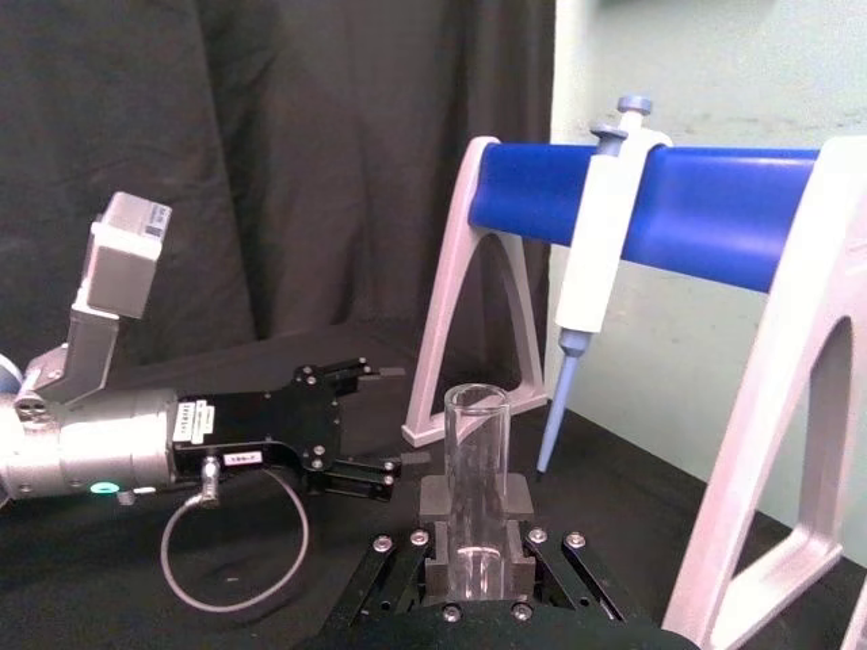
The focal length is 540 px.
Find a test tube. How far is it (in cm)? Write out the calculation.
Pixel: (485, 493)
Edge pixels: (449, 492), (506, 491)
Size in pixels = sqrt((506 - 449)^2 + (492 - 491)^2) = 57 px
True size ≈ 1.5 cm
Distance = focal length * true size / size in pixels = 540 * 1.5 / 57 = 14.2 cm
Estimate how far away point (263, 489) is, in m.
0.447
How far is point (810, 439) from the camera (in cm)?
32.3
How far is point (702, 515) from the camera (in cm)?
27.4
